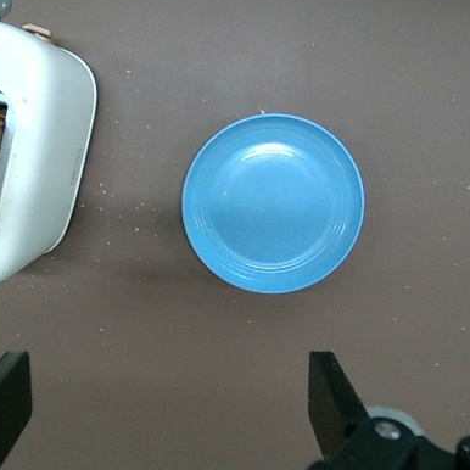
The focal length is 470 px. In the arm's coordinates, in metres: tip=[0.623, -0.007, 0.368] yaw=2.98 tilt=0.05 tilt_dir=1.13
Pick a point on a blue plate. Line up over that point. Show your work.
Blue plate: at (273, 203)
Spot straight below the gripper: (196, 197)
Offset right in the image: about 0.086 m
Offset up in the image: about -0.010 m
Image right, in the arm's axes = (cos(yaw), sin(yaw)) = (cos(2.98), sin(2.98)) = (-0.987, 0.161)
Image up, in the arm's axes = (-sin(yaw), cos(yaw)) = (-0.161, -0.987)
Move = offset right * image right + offset up * image up = 0.086 * (-0.987, 0.161) + (-0.010) * (-0.161, -0.987) = (-0.083, 0.024) m
Target = tip + move = (0.623, -0.007) + (-0.083, 0.024) = (0.540, 0.017) m
Distance to move = sqrt((-0.083)^2 + 0.024^2) = 0.086 m
Lined up before moving (within 0.02 m)? 0.086 >= 0.02, so no
